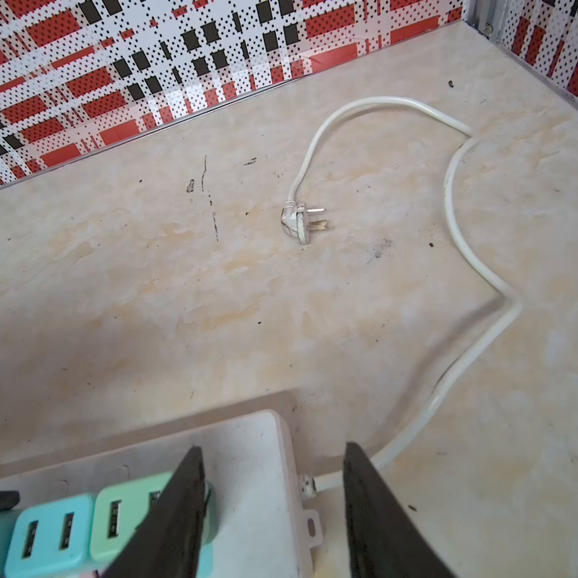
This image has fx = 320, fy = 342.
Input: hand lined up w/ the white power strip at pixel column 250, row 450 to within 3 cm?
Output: No
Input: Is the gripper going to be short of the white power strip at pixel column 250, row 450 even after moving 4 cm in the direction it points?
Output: Yes
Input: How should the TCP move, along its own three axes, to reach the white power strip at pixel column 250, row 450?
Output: 1.0 cm left, 7.1 cm down and 6.1 cm forward
